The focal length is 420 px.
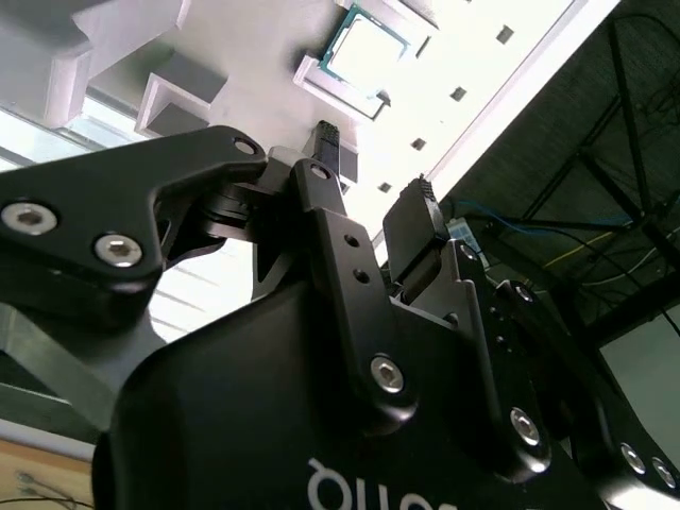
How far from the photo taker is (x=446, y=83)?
0.26 meters

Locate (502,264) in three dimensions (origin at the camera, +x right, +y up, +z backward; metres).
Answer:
(0.551, -0.035, -1.411)

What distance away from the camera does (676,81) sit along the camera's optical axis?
104.3 cm

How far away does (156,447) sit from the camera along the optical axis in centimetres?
5.2

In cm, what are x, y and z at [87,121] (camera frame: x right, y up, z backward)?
(-16.8, 8.9, -28.0)

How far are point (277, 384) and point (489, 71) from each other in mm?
248

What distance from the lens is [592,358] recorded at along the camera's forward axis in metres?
1.16

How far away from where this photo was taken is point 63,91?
123mm

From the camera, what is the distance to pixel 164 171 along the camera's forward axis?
3.41 inches

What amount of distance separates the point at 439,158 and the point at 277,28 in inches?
5.24

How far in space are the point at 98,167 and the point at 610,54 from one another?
1.25 metres

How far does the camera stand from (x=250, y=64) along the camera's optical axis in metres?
0.25

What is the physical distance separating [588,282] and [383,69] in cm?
151.1

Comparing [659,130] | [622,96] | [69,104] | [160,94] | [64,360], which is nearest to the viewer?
[64,360]

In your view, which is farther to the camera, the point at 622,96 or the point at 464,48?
the point at 622,96

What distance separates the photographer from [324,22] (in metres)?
0.23

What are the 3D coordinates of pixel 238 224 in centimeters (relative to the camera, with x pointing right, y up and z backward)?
(-2.6, 0.8, -11.1)

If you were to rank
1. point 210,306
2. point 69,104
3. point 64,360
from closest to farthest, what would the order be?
point 64,360 → point 69,104 → point 210,306

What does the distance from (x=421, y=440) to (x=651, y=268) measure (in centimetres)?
173.4

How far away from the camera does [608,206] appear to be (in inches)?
49.61

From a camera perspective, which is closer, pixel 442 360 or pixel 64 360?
pixel 64 360

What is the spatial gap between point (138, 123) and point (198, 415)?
0.718ft

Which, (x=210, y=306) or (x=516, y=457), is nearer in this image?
(x=516, y=457)
